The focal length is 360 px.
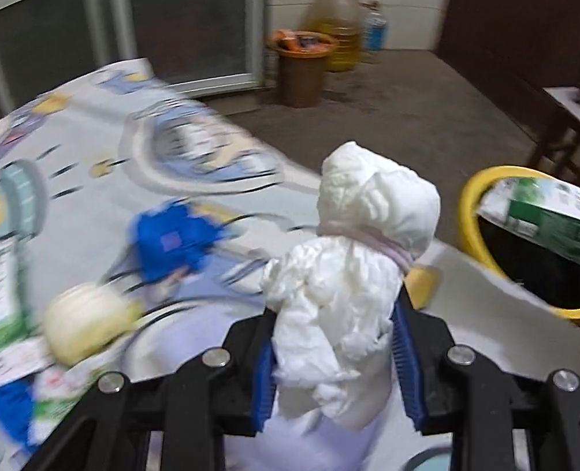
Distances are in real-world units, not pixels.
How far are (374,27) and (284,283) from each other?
190.7cm

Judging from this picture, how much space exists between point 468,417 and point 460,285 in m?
0.26

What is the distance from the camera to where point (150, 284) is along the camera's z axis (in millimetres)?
290

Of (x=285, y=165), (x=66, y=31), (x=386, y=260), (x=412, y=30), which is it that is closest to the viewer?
(x=386, y=260)

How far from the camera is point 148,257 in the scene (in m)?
0.28

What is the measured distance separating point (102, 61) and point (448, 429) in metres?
1.38

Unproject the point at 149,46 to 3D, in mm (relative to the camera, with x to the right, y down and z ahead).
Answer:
(-524, -653, 1068)

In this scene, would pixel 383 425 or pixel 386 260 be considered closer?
pixel 386 260

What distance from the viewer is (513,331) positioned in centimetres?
25.2

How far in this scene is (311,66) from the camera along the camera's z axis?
1.27 meters

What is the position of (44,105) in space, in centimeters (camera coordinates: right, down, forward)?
(-42.3, -20.0, 46.2)

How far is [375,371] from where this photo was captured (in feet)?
0.30

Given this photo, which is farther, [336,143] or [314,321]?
[336,143]

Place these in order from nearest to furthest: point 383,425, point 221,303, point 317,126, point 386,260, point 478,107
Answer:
point 386,260
point 383,425
point 221,303
point 317,126
point 478,107

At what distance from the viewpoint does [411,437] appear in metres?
0.21

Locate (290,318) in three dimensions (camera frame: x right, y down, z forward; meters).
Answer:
(0.000, 0.021, 0.090)

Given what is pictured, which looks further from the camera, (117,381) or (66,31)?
(66,31)

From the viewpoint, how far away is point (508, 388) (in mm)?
63

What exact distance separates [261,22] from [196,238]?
1.08 meters

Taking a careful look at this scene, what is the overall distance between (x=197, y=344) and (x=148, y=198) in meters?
0.17

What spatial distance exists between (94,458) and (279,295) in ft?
0.21

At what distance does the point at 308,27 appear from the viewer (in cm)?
158.7

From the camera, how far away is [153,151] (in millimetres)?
393
